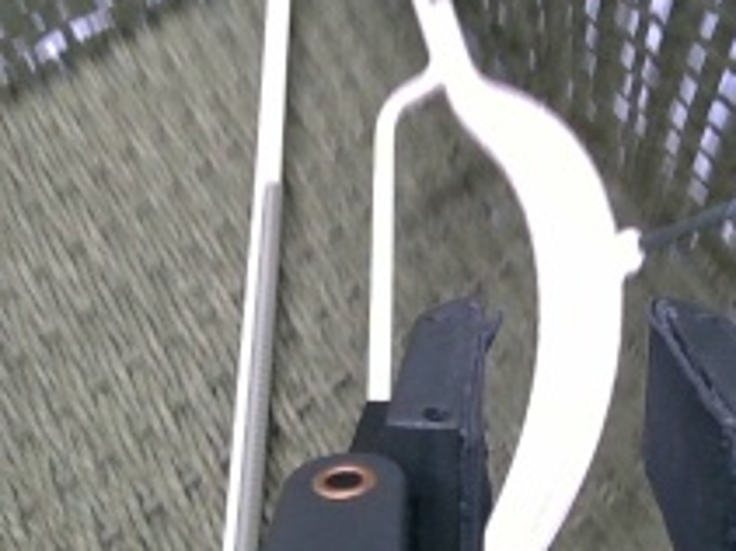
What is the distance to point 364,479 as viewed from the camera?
0.071 meters

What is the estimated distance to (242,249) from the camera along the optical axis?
26.2 centimetres

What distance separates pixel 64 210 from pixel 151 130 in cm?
4.2

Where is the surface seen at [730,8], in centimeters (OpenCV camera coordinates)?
(7.4, -5.5, 14.8)

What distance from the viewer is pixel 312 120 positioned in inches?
11.08

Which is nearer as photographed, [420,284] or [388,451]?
[388,451]

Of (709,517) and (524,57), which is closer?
(709,517)

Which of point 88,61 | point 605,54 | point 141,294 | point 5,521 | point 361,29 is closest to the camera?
point 605,54

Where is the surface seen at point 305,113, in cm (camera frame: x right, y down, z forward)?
(-2.1, -5.8, 28.3)

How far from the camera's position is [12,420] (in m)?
0.252

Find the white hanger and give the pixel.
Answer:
[570,298]

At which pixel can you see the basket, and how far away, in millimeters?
(12, 333), 267 millimeters

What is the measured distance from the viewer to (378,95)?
0.918 feet

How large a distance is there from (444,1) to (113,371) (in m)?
0.170

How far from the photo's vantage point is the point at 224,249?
0.264 m

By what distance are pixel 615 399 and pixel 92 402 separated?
161 mm

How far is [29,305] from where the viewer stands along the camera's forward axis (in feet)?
0.888

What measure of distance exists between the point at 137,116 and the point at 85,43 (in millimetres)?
45

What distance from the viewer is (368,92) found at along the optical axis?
0.281m
